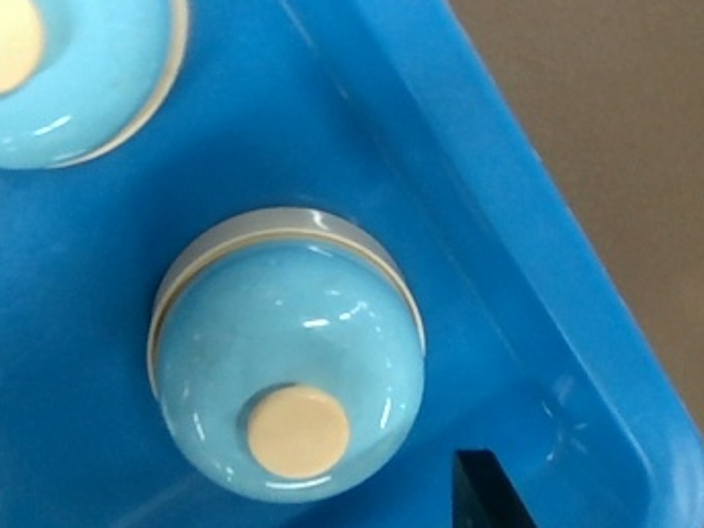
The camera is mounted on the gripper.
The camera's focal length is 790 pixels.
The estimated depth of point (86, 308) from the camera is 18.6 centimeters.
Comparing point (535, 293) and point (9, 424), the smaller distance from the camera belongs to point (535, 293).
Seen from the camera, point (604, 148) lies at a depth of 19.2 centimeters.
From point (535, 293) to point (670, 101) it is 6.1 centimeters.
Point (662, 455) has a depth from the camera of 18.7 centimeters.
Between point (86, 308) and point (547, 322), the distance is 10.5 centimeters.
